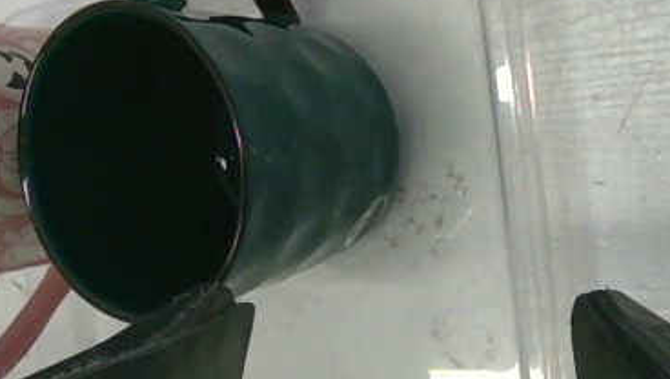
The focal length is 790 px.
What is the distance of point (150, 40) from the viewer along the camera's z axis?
0.24m

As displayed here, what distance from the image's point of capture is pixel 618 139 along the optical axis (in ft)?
0.75

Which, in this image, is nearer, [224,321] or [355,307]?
[224,321]

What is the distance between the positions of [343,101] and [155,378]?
0.15 metres

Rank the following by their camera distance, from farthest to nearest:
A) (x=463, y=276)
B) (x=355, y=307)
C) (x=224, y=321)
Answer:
(x=355, y=307), (x=463, y=276), (x=224, y=321)

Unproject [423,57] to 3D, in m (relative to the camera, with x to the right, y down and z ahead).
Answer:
(0.030, -0.044, 0.262)

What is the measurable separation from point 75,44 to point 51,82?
1.5 cm

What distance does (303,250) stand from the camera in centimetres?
23.1

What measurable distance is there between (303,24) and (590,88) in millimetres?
96

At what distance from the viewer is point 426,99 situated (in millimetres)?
264

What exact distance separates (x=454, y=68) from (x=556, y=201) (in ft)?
0.18

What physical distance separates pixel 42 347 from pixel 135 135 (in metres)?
0.17

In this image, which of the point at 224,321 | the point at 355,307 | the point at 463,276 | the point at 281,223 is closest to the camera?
the point at 224,321

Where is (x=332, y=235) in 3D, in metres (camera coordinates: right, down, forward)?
(0.000, 0.014, 0.245)

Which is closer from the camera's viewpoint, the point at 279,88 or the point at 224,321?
the point at 224,321

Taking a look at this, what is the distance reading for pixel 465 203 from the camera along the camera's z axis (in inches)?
10.23

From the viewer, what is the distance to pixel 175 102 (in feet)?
0.92

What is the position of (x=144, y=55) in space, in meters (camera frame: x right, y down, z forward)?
(-0.057, -0.041, 0.251)

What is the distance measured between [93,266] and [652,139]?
0.17 meters

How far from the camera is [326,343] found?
299 mm

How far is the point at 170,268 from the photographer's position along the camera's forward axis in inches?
9.93

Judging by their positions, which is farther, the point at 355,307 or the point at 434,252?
the point at 355,307

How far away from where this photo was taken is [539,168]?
0.800ft
